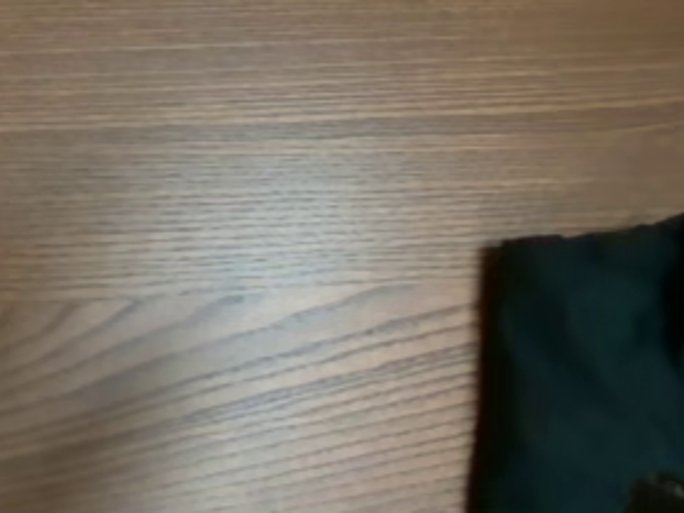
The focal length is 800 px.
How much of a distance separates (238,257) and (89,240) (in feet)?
0.256

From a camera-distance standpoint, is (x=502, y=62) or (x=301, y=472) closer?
(x=301, y=472)

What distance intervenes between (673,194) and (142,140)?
1.014ft

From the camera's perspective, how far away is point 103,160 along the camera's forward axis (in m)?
0.404

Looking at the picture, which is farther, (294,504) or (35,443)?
(294,504)

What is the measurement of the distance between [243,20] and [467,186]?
15.6 centimetres

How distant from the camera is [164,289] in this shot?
40.6cm

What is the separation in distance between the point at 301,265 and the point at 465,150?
0.379 feet

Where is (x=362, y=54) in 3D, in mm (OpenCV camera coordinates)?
(11, -114, 446)

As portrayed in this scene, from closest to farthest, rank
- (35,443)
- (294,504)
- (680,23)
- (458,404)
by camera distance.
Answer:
(35,443), (294,504), (458,404), (680,23)

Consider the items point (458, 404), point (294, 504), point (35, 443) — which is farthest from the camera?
point (458, 404)

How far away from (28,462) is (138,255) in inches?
4.57

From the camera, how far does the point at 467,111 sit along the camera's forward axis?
460mm

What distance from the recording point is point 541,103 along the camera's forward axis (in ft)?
1.548

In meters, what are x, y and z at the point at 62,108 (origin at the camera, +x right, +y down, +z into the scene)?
(-0.147, -0.078, 0.400)

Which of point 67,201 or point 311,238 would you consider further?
point 311,238

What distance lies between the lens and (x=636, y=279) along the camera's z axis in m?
0.446

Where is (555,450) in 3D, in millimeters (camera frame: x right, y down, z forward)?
(108, 99, 428)

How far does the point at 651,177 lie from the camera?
1.595 feet

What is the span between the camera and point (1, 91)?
1.288 ft

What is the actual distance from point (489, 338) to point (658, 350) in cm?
8.7

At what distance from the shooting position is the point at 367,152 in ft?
1.449

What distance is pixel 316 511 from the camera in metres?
0.417
